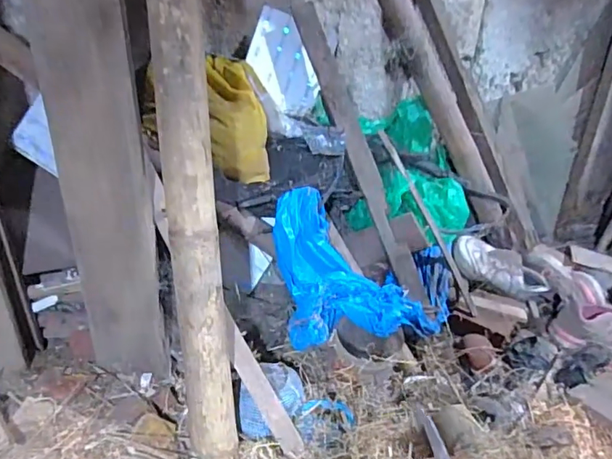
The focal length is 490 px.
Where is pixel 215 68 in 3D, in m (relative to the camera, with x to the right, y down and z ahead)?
(-0.209, -0.368, 1.106)

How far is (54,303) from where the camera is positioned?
3.603 ft

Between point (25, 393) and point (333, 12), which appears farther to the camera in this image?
point (333, 12)

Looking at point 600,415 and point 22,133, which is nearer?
point 600,415

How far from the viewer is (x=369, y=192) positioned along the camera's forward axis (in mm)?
1085

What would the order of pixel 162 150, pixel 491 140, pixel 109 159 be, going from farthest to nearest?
pixel 491 140
pixel 109 159
pixel 162 150

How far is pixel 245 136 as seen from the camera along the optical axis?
1.04m

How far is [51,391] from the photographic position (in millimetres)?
979

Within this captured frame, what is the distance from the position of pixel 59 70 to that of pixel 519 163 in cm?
107.9

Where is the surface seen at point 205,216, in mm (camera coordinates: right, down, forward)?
(-164, -22, 780)

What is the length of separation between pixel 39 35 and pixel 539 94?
3.653 ft

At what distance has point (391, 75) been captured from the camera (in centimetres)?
124.2

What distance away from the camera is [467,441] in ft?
2.51

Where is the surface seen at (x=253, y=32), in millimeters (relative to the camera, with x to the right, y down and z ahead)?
(-127, -467, 1150)

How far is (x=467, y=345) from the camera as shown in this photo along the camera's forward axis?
3.558ft

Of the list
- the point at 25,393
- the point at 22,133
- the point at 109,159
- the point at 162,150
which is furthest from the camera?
the point at 22,133

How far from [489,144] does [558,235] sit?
1.382 feet

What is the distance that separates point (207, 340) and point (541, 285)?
0.81 m

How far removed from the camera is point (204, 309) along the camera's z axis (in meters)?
0.79

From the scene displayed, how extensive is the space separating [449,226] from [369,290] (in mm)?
262

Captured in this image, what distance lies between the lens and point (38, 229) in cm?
111.1

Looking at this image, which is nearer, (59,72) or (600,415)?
(59,72)

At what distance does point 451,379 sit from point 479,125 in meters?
0.58
